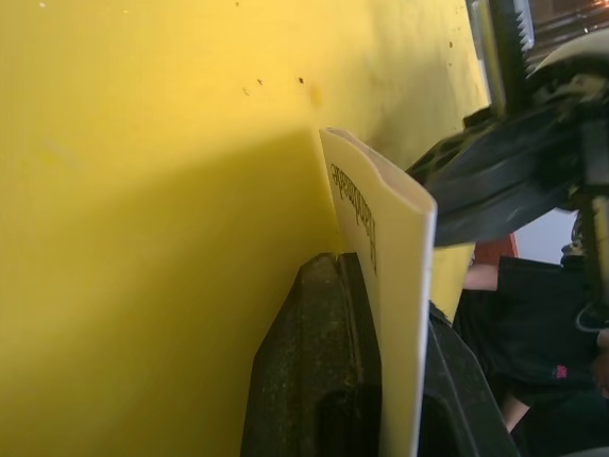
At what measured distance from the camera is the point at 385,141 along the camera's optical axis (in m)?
0.137

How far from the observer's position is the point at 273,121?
0.090 metres

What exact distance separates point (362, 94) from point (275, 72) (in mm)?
42

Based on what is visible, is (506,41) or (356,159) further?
(506,41)

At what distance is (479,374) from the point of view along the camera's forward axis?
6.3 cm

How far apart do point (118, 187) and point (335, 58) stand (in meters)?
0.076

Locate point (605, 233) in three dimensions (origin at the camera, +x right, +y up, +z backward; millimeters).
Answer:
(92, -1, -126)

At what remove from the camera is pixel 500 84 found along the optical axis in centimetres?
14.2

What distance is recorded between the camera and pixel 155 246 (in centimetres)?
6.5

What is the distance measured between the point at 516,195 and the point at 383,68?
6.3 cm

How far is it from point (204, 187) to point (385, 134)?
3.24 inches

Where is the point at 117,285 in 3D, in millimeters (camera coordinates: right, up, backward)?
(-27, -8, -61)

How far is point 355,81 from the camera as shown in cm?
12.4

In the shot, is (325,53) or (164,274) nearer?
(164,274)

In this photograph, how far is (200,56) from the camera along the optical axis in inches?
2.96

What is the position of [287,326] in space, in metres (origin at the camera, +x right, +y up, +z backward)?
(-0.003, -0.017, -0.071)

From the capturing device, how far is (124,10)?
63mm

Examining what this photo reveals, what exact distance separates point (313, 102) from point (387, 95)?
5.0cm

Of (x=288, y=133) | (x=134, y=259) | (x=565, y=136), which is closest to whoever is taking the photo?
(x=134, y=259)

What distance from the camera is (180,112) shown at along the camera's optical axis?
0.071m

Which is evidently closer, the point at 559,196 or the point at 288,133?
the point at 288,133

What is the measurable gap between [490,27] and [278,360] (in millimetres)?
132

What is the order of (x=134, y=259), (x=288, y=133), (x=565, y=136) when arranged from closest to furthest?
(x=134, y=259) → (x=288, y=133) → (x=565, y=136)
